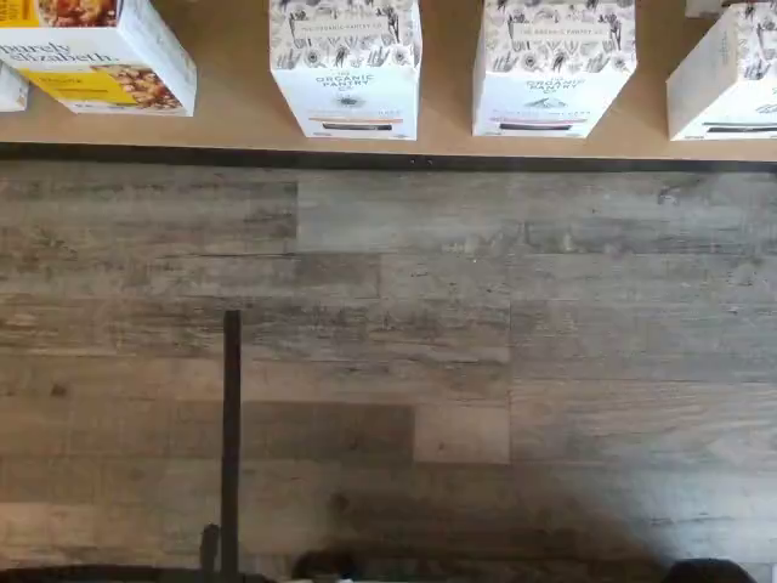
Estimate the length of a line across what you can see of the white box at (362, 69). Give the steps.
Real span ≈ 12.2 cm
Edge pixels: (271, 69), (419, 69)
Span in the image = 419 − 271 = 148 px
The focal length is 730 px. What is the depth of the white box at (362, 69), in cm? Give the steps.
Distance = focal length × real span ÷ span in the image = 730 × 12.2 ÷ 148 = 60.2 cm
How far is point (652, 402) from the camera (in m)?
0.818
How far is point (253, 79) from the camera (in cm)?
79.0
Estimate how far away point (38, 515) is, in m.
0.831
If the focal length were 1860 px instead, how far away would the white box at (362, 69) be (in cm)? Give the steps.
Distance = focal length × real span ÷ span in the image = 1860 × 12.2 ÷ 148 = 153.3 cm
